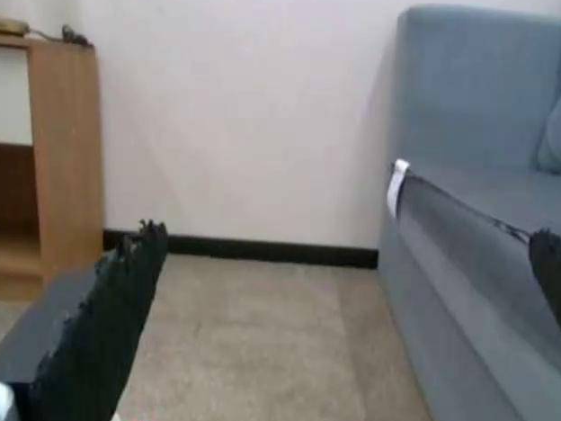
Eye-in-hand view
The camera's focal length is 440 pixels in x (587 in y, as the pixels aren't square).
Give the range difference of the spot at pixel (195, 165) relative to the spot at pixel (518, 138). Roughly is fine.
about 22 cm
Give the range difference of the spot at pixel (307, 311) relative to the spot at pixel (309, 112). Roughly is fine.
about -20 cm
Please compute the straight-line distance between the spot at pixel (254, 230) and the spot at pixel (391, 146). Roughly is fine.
about 44 cm
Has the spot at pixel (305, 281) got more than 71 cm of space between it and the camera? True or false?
true
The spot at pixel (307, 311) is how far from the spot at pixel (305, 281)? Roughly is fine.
about 16 cm
